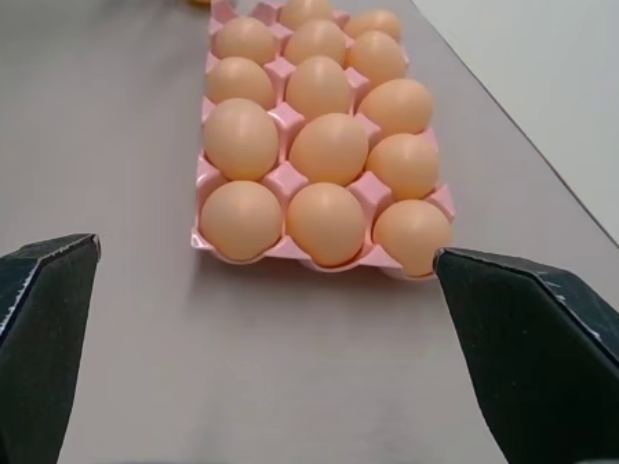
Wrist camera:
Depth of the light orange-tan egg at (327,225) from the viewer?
25.8 centimetres.
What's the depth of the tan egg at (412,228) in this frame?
26.4 centimetres.
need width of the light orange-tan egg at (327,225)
4.1 centimetres.
